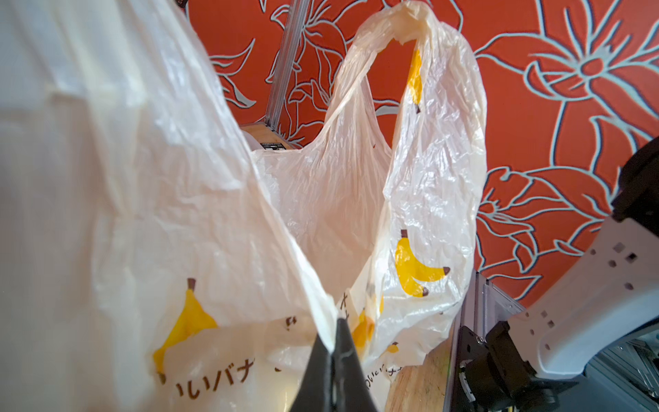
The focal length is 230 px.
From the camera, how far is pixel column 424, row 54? 13.6 cm
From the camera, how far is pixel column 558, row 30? 41.8 cm
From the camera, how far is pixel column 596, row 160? 44.8 cm
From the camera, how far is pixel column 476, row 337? 44.7 cm
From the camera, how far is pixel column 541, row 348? 28.3 cm
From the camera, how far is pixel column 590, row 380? 49.9 cm
